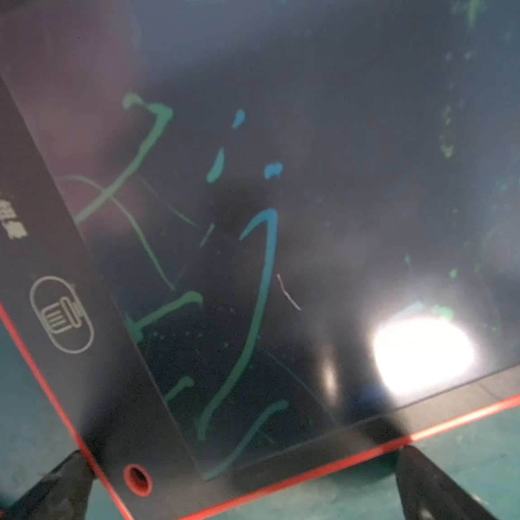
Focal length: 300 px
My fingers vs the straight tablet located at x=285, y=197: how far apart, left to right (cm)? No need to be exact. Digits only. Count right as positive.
1
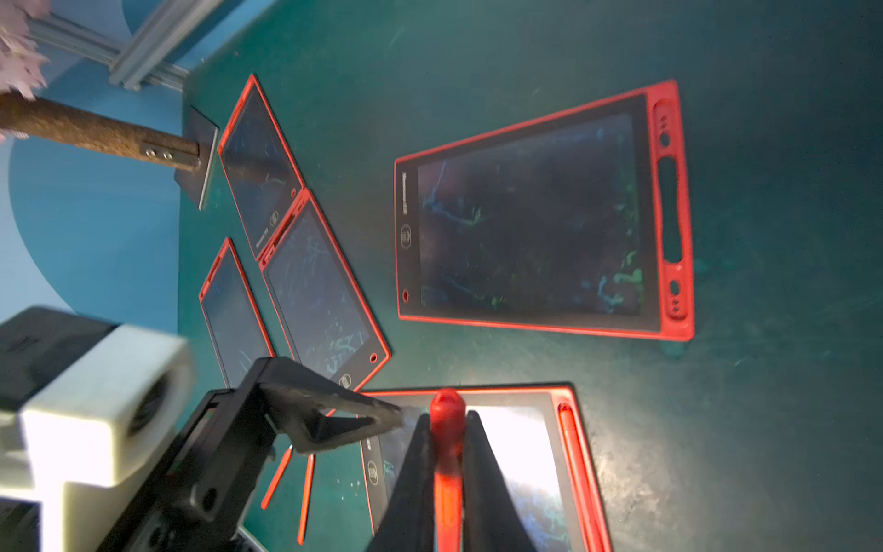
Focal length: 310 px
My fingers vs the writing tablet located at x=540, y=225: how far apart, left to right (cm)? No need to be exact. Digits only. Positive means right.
7
